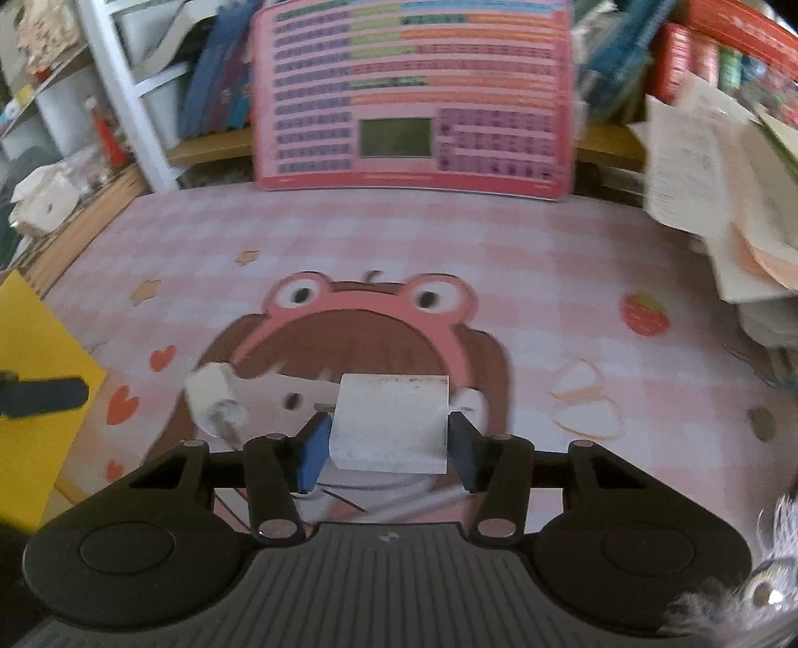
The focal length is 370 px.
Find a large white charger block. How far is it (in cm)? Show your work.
Pixel: (389, 421)
Opposite edges: (387, 472), (391, 375)
Apparent size = sqrt((391 - 387)^2 + (472 - 375)^2) = 97 px
Real size ≈ 3.9 cm
Depth = focal length * real size / apparent size = 370 * 3.9 / 97 = 14.9 cm
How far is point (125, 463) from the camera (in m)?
0.186
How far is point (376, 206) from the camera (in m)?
0.316
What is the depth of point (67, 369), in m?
0.197
